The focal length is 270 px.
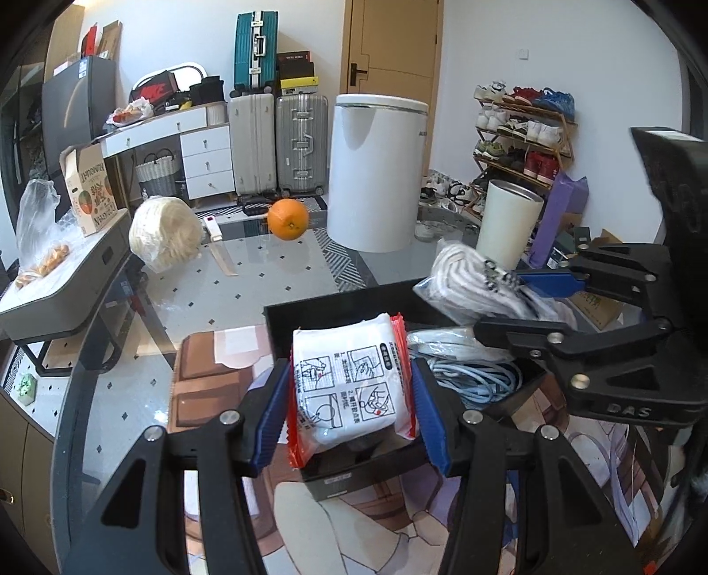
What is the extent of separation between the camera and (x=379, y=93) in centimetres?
186.2

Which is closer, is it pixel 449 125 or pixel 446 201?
pixel 446 201

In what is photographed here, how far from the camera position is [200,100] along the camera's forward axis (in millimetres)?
1188

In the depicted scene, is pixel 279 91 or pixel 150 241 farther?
pixel 279 91

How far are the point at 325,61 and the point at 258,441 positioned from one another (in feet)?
7.890

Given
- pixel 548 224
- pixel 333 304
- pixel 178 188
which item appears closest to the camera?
pixel 333 304

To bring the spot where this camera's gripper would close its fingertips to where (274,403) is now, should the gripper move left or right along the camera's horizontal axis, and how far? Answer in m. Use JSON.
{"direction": "left", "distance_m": 0.027}

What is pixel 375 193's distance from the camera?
345mm

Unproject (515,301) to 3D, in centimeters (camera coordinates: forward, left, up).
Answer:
(12.6, -8.6, -0.4)

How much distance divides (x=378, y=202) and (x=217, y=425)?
0.335 metres

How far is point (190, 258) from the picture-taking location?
1.136 feet

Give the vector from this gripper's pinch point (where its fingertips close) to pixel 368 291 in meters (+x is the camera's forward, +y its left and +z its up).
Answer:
(0.071, -0.012, 0.036)

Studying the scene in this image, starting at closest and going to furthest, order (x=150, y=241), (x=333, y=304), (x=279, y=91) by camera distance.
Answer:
(x=333, y=304)
(x=150, y=241)
(x=279, y=91)

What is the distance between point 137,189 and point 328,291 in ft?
7.273

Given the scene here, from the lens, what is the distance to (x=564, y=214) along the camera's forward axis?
102.7cm

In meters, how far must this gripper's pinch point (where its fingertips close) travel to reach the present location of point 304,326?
0.076

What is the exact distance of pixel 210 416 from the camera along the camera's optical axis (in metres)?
0.178

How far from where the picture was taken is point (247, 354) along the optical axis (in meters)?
0.231

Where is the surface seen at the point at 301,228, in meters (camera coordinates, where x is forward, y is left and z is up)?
(0.384, 0.075, 0.095)

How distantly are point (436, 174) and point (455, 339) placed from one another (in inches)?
97.31

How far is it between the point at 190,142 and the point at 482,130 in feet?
6.224

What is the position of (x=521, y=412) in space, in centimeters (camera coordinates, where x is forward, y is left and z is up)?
(19.1, -15.0, -10.5)

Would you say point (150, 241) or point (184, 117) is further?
point (184, 117)

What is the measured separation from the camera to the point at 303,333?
119 millimetres

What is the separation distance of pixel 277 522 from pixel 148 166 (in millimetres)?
2062

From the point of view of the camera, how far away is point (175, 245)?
315 mm

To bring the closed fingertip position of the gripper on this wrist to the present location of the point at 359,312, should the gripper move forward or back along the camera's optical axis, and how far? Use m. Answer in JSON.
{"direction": "forward", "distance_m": 0.081}
